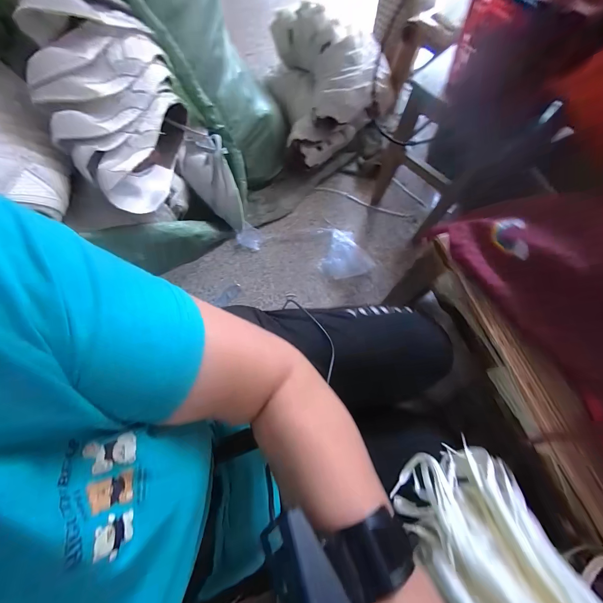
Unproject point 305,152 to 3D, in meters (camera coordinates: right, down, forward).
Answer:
(0.014, -0.490, 0.918)

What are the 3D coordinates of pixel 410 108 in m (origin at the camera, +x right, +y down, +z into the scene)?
(0.244, -0.430, 0.622)

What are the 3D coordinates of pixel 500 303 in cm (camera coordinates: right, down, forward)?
(25.1, 0.2, 35.2)

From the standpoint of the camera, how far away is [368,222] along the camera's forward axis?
0.934m

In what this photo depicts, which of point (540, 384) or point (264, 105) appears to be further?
point (264, 105)

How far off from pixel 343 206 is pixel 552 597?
0.941 m

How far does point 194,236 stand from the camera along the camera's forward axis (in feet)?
1.599

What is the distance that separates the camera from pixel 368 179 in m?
0.979

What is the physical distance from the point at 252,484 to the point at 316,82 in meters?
1.047

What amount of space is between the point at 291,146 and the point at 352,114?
21.4cm

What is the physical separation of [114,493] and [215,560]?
172mm

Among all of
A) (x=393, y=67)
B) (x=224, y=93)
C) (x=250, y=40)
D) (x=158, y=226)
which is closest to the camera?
(x=158, y=226)

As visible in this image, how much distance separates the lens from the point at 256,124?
848mm

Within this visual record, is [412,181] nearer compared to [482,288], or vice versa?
[482,288]

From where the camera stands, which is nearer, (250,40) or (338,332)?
(338,332)

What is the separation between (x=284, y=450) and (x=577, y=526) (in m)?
0.392

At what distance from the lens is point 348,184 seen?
3.286 ft

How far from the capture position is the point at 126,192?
14.74 inches

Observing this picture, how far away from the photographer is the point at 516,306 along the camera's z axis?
0.342 metres

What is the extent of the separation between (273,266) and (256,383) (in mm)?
712

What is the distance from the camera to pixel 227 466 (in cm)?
30.5

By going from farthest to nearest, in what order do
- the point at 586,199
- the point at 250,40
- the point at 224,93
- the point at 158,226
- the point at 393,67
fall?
the point at 250,40 → the point at 393,67 → the point at 224,93 → the point at 158,226 → the point at 586,199

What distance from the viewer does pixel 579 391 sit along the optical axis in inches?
12.56
